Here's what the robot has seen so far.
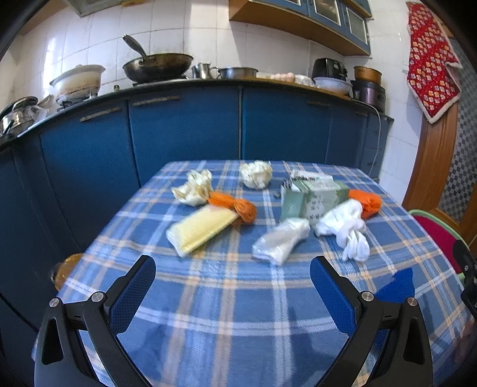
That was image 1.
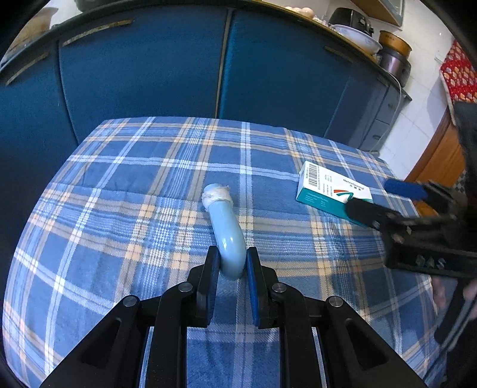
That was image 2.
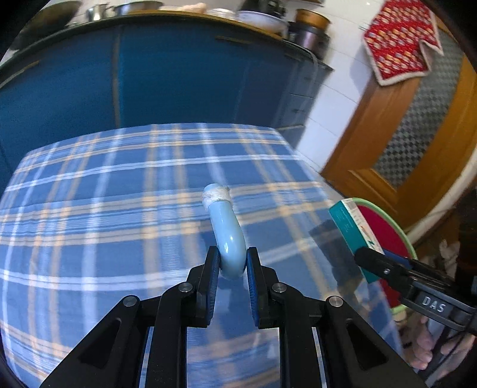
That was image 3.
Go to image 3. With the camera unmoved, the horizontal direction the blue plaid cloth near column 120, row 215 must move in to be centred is right.
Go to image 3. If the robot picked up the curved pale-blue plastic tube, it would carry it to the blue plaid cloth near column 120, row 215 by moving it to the left in the frame.
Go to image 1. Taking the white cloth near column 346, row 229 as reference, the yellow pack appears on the left side in the photo.
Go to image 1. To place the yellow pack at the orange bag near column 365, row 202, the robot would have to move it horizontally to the right in the image.
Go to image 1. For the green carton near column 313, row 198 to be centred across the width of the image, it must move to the left.
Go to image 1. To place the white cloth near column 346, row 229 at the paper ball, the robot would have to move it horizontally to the left in the image.
